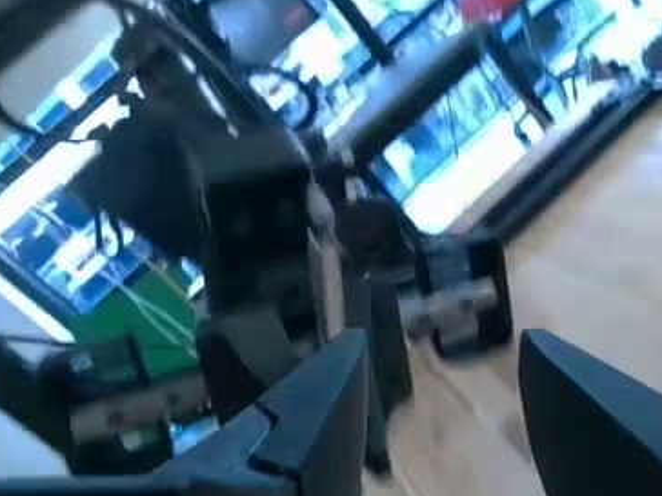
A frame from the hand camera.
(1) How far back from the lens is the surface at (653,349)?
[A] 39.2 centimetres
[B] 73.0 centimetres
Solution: A
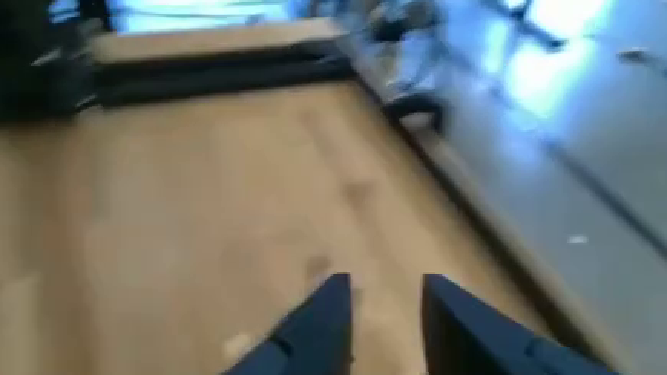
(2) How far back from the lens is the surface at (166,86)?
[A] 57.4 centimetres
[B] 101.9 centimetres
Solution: A
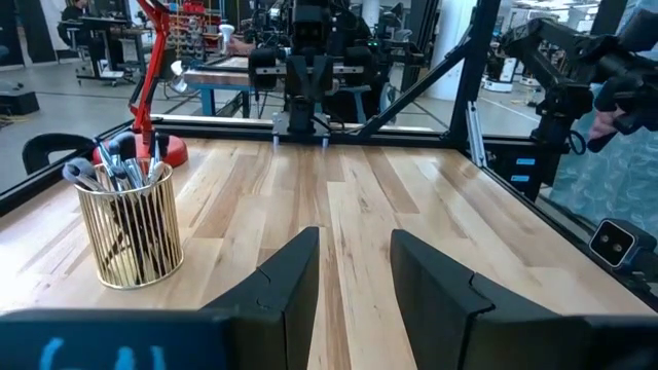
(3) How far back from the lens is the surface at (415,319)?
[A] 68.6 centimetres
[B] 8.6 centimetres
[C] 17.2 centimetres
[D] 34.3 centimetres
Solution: B
